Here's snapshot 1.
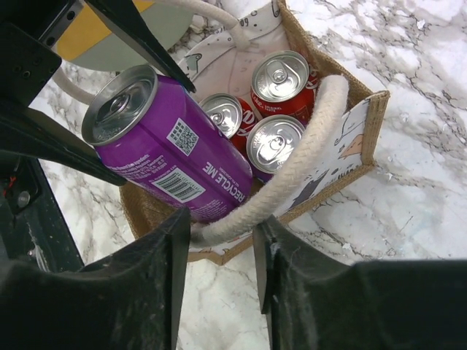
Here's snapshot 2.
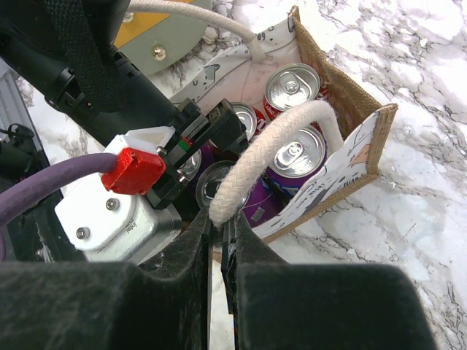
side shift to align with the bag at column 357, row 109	right by 4.4 inches
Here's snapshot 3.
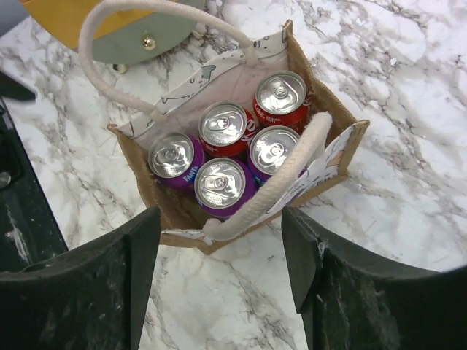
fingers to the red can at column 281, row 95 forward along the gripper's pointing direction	7.0 inches
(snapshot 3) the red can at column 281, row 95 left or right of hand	right
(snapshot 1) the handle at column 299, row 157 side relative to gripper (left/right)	right
